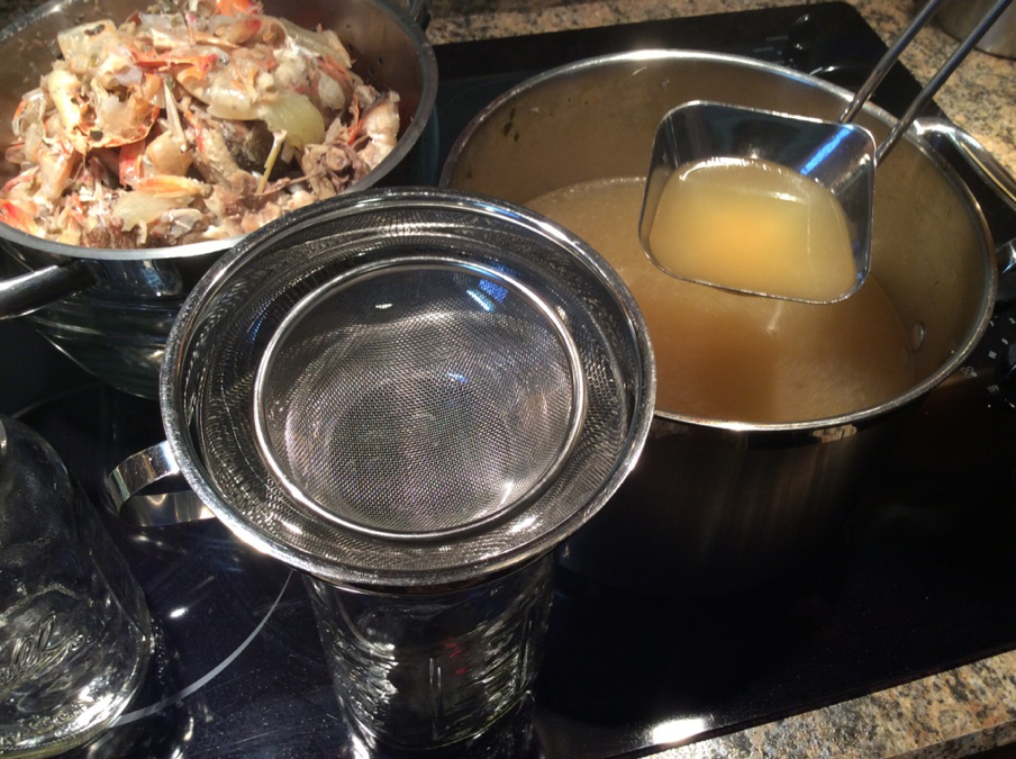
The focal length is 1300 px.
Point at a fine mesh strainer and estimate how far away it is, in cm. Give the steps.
Pixel: (406, 388)
Endpoints: (160, 398), (652, 375)
Span in the image = √((652 − 160)² + (398 − 375)²) = 493 px
Physical span ≈ 18.0 cm
Depth = focal length × physical span / span in the image = 1300 × 18.0 / 493 = 47.5 cm
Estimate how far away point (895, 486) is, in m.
0.586
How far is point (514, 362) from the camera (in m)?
0.490
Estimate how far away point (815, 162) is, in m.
0.620
